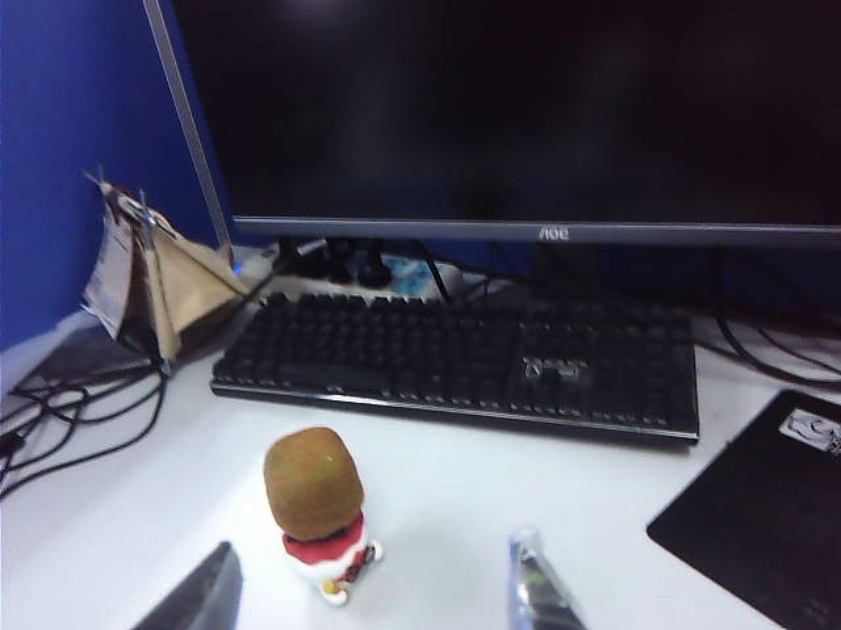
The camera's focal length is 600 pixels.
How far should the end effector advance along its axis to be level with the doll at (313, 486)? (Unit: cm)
The forward distance from the fingertips along the tool axis to the doll at (313, 486) is 17.4 centimetres.
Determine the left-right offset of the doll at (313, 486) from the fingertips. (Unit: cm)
The lateral move that lines the hand up with the doll at (313, 486) is 6.0 centimetres left.
